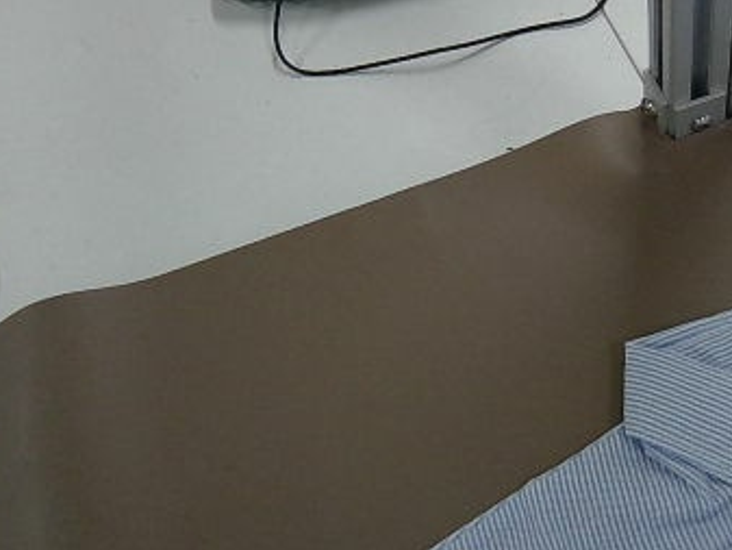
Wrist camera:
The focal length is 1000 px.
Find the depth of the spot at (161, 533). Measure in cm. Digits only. 44.4
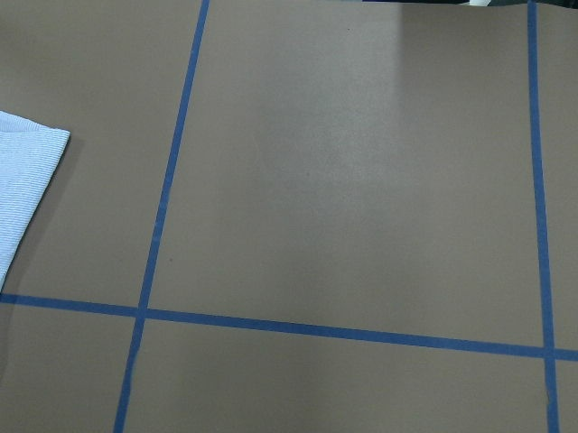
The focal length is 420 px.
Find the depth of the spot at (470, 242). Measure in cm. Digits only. 42.8
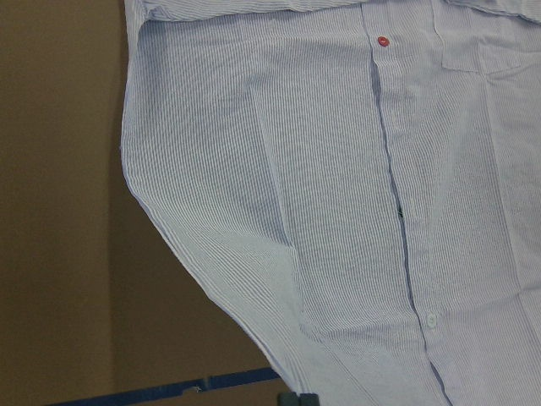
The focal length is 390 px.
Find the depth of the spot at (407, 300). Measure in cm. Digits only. 37.0
